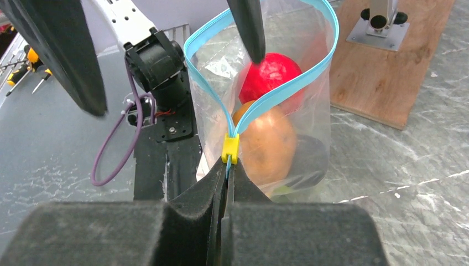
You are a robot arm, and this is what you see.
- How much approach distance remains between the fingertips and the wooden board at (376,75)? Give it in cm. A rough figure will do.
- 28 cm
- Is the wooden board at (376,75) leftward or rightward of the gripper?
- right
